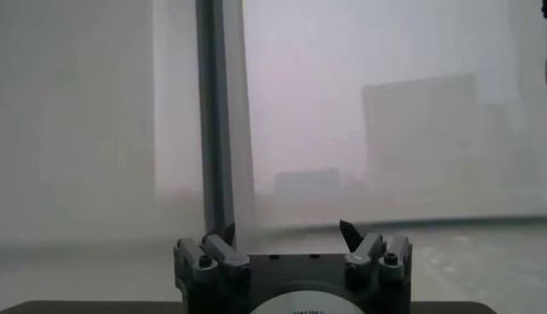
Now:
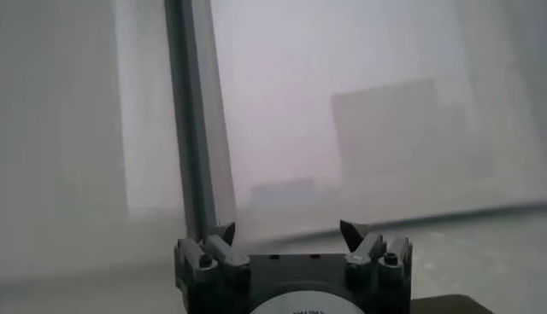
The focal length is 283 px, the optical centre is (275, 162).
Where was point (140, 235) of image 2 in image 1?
[163, 216]
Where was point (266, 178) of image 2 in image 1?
[285, 171]
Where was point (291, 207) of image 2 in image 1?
[307, 202]
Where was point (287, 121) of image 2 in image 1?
[310, 117]
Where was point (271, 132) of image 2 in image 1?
[293, 127]
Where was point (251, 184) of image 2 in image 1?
[270, 176]
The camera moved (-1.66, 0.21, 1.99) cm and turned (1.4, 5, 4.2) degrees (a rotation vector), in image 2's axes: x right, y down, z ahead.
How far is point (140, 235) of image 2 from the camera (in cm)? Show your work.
Same point in image 1: (163, 216)
Lens distortion: small
Corrected for the turn = (163, 216) rotated by (-1.4, -5, -4.2) degrees = (137, 235)
Shift in x = 137 - 140 = -3 px, too small to triangulate
Depth ~ 91.0 cm
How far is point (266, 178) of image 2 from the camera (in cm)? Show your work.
Same point in image 1: (285, 171)
Lens distortion: small
Corrected for the turn = (285, 171) rotated by (-1.4, -5, -4.2) degrees = (261, 178)
Shift in x = 261 - 266 = -5 px, too small to triangulate
Depth ~ 88.7 cm
